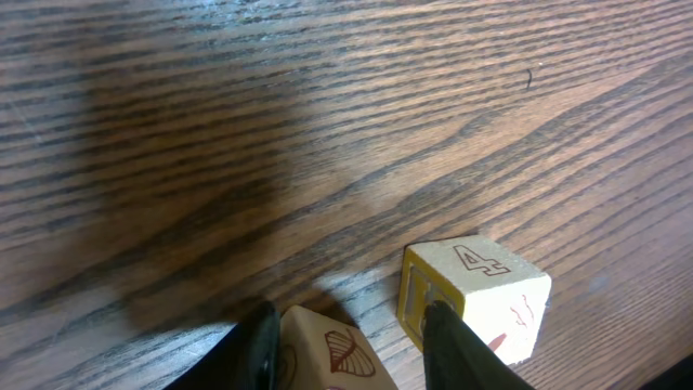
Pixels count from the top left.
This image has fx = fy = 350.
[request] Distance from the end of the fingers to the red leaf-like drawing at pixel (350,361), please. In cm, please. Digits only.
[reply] 1.0
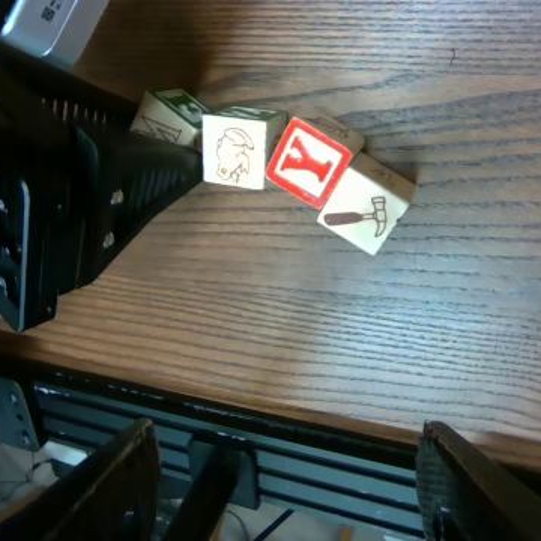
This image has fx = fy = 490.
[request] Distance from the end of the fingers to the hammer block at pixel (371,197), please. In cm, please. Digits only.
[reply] 13.2
